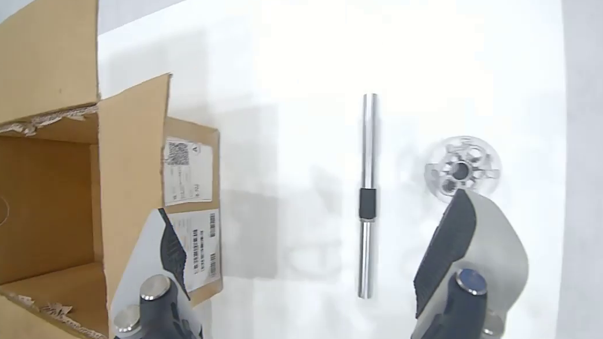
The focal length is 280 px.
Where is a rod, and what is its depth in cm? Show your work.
Pixel: (369, 193)
Edges: (364, 298), (371, 94)
Size in the image = sqrt((371 - 364)^2 + (298 - 94)^2) = 204 px
True size ≈ 22.8 cm
Depth = focal length * true size / size in the image = 280 * 22.8 / 204 = 31.3 cm
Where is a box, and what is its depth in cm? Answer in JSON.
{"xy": [44, 200], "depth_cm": 43.4}
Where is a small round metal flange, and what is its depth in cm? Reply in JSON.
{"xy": [462, 169], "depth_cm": 23.2}
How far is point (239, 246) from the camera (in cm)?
38.9
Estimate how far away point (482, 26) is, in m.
0.270
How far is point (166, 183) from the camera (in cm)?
31.7
